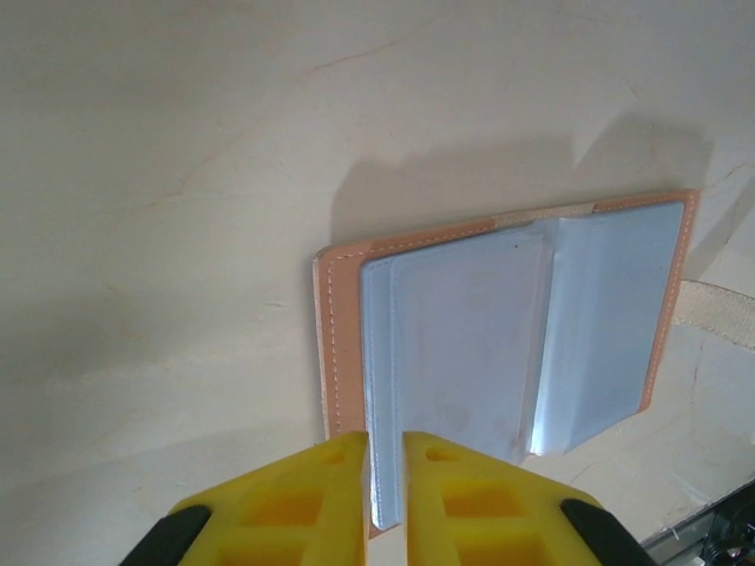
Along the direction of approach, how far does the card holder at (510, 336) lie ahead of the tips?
5.9 cm
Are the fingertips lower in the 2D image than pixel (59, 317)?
Yes
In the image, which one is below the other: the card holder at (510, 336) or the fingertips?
The fingertips
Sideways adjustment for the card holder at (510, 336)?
Right 4.1 cm
